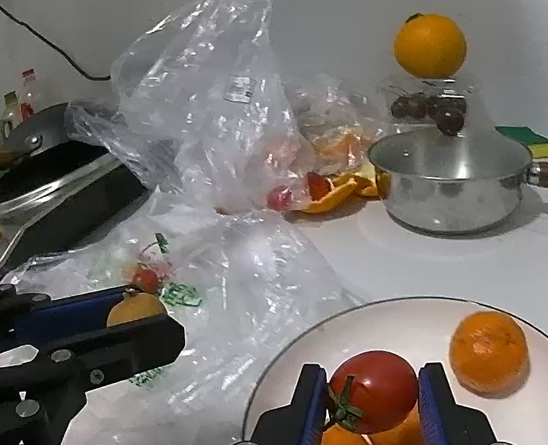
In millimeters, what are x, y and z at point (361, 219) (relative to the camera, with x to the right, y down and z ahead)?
(90, -3, 420)

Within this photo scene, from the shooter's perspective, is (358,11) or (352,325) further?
(358,11)

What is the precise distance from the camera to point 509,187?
315mm

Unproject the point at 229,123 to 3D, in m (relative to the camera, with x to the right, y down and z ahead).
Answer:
(-0.051, -0.107, 0.438)

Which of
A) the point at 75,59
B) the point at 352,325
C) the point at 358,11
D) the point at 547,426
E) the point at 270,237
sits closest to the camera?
the point at 547,426

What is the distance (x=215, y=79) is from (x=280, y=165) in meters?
0.12

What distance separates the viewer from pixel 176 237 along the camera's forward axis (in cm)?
36.4

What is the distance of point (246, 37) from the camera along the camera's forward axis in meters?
0.42

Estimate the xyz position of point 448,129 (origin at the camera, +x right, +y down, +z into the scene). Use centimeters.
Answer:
(16.3, -9.3, 36.3)

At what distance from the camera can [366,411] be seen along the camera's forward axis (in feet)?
0.33

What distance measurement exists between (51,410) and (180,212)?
0.30 meters

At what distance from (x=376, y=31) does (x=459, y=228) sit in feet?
1.29

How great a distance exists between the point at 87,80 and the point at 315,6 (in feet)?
1.73

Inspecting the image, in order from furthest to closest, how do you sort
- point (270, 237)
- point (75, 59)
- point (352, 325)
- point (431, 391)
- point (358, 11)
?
point (75, 59)
point (358, 11)
point (270, 237)
point (352, 325)
point (431, 391)

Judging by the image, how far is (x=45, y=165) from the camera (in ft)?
1.81

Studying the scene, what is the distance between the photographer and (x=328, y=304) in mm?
251

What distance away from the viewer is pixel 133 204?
23.96 inches

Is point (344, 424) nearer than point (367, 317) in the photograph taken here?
Yes

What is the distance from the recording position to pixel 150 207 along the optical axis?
1.265ft

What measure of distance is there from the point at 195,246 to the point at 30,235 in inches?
9.06

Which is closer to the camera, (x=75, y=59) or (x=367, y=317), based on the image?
(x=367, y=317)

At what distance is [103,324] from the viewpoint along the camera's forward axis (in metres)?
0.15

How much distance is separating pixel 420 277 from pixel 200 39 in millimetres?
331
